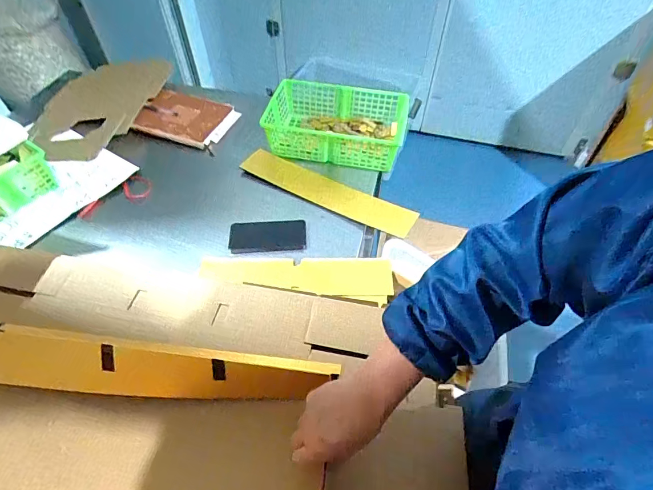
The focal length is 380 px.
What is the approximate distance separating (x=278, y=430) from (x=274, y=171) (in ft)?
1.866

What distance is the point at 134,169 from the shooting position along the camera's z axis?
0.901 m

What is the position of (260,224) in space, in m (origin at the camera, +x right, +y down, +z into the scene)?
(-0.142, -0.043, 0.811)

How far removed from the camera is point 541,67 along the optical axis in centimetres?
160.3

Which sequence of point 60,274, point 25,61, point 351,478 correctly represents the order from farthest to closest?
point 25,61 > point 60,274 > point 351,478

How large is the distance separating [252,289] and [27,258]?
413 millimetres

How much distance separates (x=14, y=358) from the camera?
0.495m

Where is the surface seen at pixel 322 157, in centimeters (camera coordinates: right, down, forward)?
(-0.9, -21.1, 91.8)

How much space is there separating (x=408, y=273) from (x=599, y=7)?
3.965 ft

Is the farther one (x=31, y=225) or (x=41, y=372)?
(x=31, y=225)

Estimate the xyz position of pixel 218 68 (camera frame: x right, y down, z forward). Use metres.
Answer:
(-0.666, -1.087, 2.332)

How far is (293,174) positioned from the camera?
2.895 ft

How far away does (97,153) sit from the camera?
935 mm

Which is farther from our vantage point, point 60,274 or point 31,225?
point 31,225

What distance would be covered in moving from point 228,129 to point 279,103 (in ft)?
0.496

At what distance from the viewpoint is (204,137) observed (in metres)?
0.955

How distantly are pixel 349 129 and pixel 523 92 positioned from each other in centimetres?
115.7

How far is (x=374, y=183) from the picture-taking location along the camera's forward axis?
97.6 cm

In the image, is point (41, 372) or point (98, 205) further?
point (98, 205)

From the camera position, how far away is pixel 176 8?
1791 millimetres

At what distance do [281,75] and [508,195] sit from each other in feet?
4.985

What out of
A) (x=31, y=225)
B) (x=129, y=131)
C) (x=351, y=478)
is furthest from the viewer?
(x=129, y=131)

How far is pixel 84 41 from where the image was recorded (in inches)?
79.54
